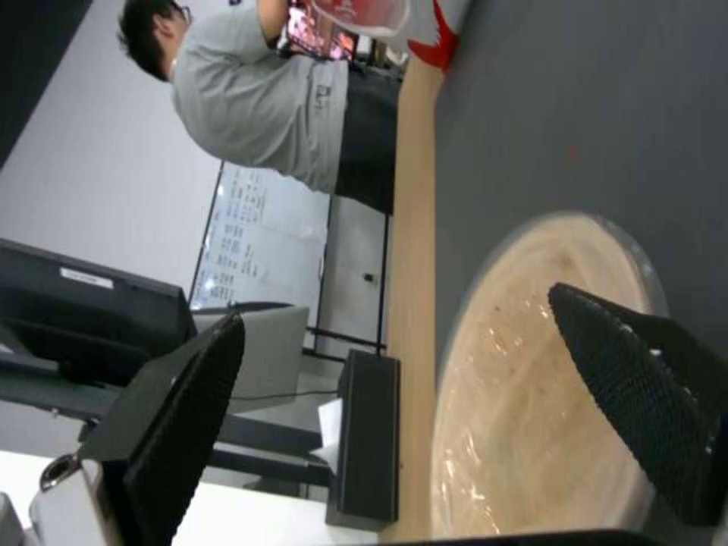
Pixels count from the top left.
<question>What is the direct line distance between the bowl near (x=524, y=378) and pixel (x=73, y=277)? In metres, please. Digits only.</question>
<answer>0.747</answer>
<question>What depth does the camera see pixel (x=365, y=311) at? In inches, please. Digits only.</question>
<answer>127.1</answer>
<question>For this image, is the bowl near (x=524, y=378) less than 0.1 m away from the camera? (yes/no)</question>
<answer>No</answer>
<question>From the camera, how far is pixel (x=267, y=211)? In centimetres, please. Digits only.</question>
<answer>329.1</answer>
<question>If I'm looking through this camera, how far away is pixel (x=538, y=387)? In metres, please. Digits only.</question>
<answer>0.234</answer>
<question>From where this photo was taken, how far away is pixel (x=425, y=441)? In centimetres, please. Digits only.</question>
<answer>50.7</answer>
